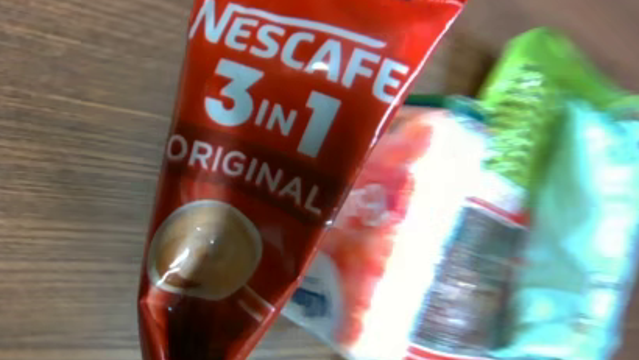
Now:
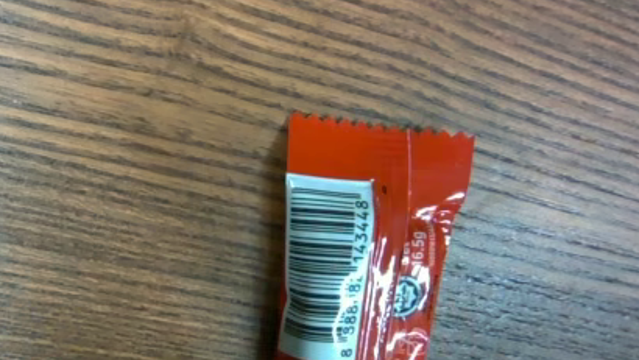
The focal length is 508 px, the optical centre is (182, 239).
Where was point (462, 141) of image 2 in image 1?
out of view
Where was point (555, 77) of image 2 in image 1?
out of view
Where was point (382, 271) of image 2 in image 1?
out of view
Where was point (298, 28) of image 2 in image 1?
out of view
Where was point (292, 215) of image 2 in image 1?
out of view
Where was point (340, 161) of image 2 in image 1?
out of view
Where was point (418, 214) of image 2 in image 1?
out of view
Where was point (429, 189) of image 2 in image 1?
out of view
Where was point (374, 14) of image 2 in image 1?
out of view
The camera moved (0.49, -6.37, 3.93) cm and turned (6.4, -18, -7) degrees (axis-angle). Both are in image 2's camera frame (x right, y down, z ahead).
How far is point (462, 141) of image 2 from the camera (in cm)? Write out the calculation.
In image 1: out of view, so can't triangulate
Depth ≈ 8.7 cm
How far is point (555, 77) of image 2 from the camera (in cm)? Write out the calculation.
In image 1: out of view, so can't triangulate
Depth ≈ 9.5 cm
